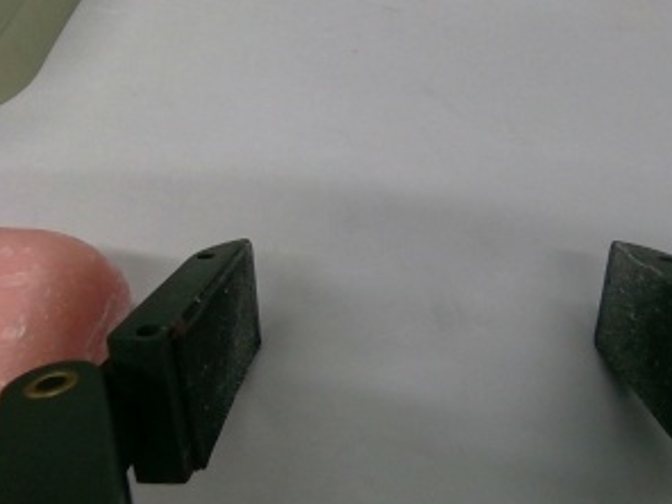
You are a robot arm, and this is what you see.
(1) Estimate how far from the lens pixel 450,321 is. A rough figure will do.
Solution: approx. 10 cm
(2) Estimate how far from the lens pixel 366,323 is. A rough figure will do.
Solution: approx. 11 cm
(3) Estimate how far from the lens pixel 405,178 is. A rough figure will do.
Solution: approx. 12 cm
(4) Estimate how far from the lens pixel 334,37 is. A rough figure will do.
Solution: approx. 15 cm
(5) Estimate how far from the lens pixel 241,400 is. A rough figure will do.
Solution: approx. 10 cm
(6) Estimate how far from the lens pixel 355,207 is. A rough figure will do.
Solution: approx. 12 cm
